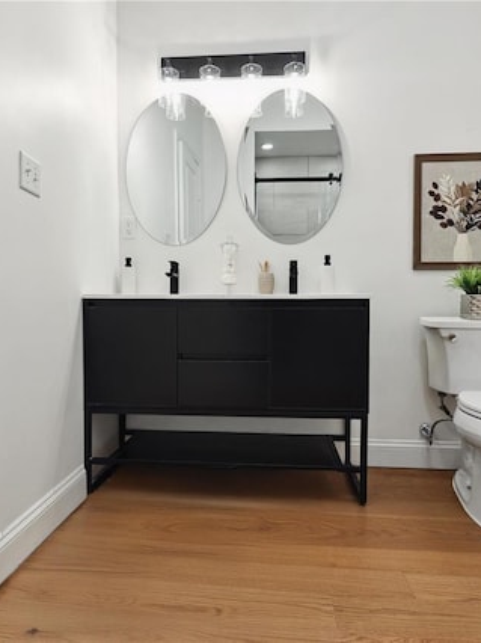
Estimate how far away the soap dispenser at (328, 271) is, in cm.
182.8
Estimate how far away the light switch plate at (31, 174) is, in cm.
121.4
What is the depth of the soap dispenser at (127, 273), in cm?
188.1
